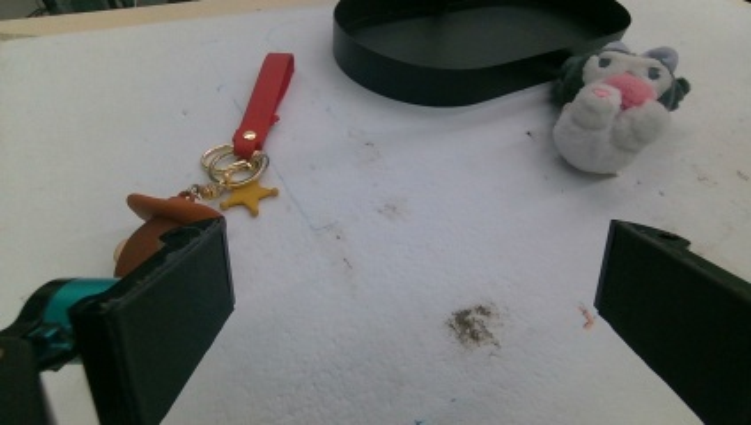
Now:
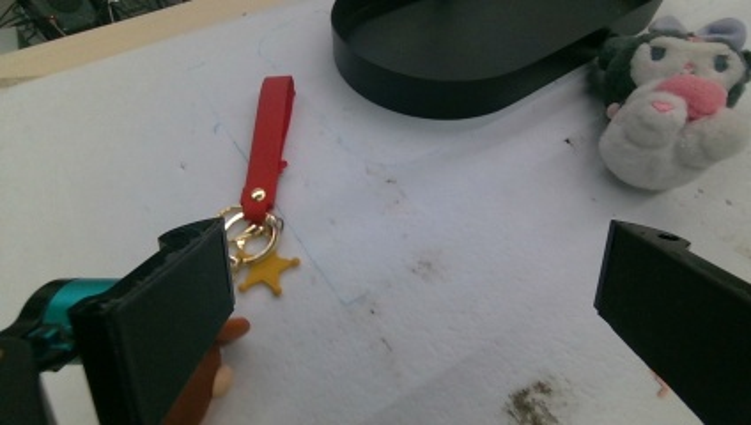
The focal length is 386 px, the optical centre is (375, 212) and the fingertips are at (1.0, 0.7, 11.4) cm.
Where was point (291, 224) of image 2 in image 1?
[275, 164]
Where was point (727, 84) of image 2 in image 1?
[657, 89]
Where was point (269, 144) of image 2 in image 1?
[265, 101]
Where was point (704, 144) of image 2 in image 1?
[634, 127]
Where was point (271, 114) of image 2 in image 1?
[271, 79]
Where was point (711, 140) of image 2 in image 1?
[639, 123]
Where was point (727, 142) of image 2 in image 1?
[651, 125]
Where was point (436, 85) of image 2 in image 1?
[418, 71]
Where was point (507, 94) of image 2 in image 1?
[481, 90]
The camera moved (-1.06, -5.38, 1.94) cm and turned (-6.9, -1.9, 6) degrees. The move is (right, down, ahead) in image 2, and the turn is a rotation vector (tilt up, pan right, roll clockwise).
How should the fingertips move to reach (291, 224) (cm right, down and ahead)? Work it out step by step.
Same point in image 1: (275, 164)
Lens distortion: small
Without the rotation = (275, 164) rotated by (6.9, 1.9, -6) degrees = (280, 127)
Disparity in y = 127 - 224 = -97 px
Pixels from centre = 127 - 212 = -85 px
Depth = (focal length * move down - pixels from centre * move ahead) / disparity = (386 * (-5.38) - (-85) * 1.94) / (-97) = (-2076.68 - (-164.9)) / (-97) = -1911.78 / (-97) = 19.7 cm
Right of the camera = (x - centre x) * depth / focal length = (291 - 375) * 19.7 / 386 = -4.3 cm
Down from the camera = (y - centre y) * depth / focal length = (224 - 212) * 19.7 / 386 = 0.6 cm
From the fingertips = (right, down, depth) - fingertips = (-4.3, 0.6, 19.7) - (1.0, 0.7, 11.4) = (-5.3, -0.1, 8.3) cm
If I closed now, would that point be between the fingertips? no
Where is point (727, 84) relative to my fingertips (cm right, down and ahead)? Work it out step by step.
Same point in image 1: (657, 89)
Lens distortion: small
Without the rotation = (657, 89) rotated by (6.9, 1.9, -6) degrees = (675, -1)
Disparity in y = -1 - 84 = -85 px
Pixels from centre = -1 - 212 = -213 px
Depth = (focal length * move down - pixels from centre * move ahead) / disparity = (386 * (-5.38) - (-213) * 1.94) / (-85) = (-2076.68 - (-413.22)) / (-85) = -1663.46 / (-85) = 19.6 cm
Right of the camera: about 18.0 cm
Down from the camera: about -6.6 cm
From the fingertips = (right, down, depth) - fingertips = (18.0, -6.6, 19.6) - (1.0, 0.7, 11.4) = (17.0, -7.3, 8.2) cm
If I closed now, would that point be between the fingertips? no
